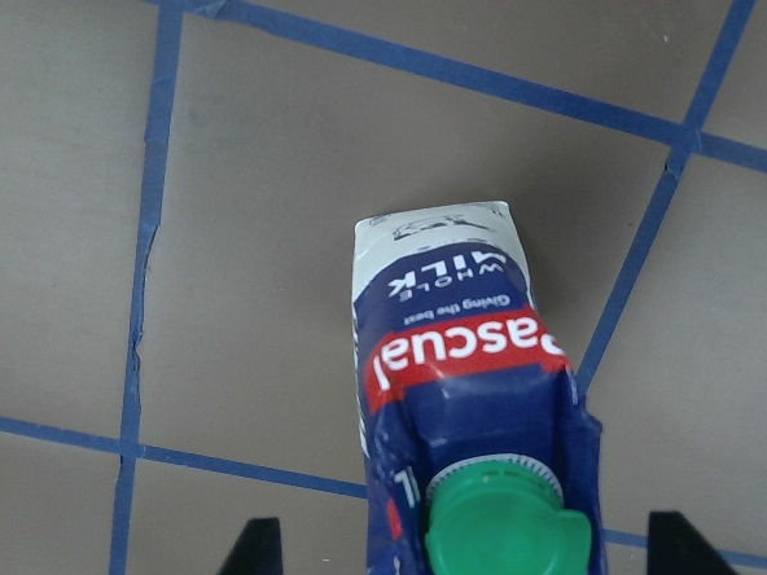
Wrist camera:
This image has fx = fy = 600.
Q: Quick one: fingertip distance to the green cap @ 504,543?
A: Around 0.034 metres, I'd say.
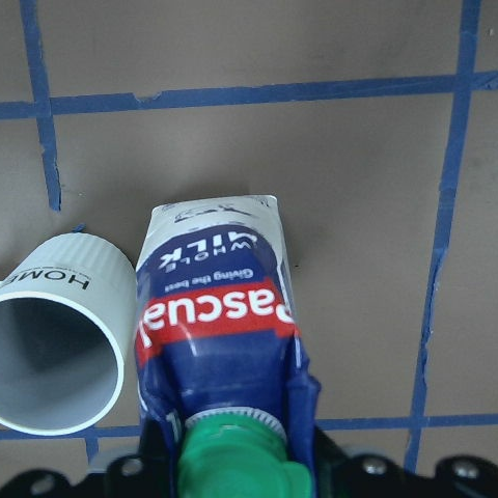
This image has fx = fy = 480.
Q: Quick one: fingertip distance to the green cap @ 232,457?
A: Around 0.038 metres, I'd say.
